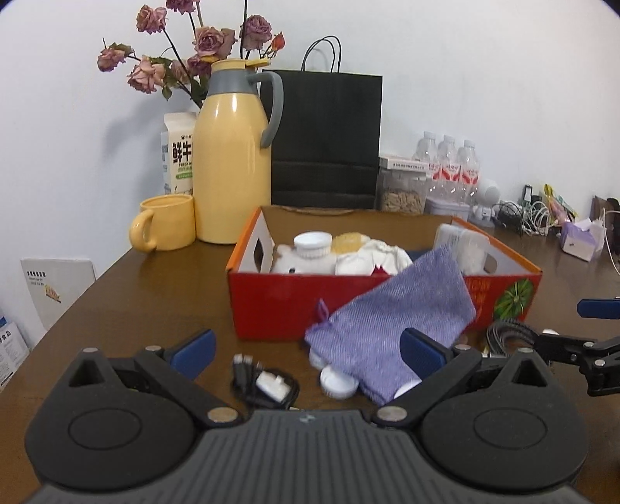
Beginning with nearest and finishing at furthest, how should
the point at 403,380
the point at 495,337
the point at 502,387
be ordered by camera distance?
1. the point at 502,387
2. the point at 403,380
3. the point at 495,337

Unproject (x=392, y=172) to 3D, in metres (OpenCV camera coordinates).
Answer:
(0.174, -0.178, 0.560)

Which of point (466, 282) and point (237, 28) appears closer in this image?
point (466, 282)

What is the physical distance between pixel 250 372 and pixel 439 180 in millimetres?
660

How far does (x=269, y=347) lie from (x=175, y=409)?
0.636 feet

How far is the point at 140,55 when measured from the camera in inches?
20.45

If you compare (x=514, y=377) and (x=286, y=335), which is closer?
(x=514, y=377)

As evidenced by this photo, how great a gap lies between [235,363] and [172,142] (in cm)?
44.5

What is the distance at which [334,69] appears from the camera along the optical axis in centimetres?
58.8

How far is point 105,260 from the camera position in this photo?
733mm

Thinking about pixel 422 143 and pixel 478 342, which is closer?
pixel 478 342

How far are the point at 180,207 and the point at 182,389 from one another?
1.370 ft

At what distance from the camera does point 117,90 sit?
552 millimetres

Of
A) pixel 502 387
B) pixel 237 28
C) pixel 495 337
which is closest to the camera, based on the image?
pixel 502 387

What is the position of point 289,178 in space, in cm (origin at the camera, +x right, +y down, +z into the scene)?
(-3.9, -16.6, 58.5)

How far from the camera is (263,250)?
370 millimetres

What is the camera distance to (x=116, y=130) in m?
0.60

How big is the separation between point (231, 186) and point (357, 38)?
20.00 inches

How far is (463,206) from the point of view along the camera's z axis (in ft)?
1.99

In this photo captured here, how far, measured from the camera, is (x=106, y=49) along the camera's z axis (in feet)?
1.18

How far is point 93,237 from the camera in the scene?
70.1cm

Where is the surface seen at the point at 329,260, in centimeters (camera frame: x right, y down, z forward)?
(2.3, 0.2, 30.6)

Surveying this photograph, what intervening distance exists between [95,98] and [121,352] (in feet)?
2.48
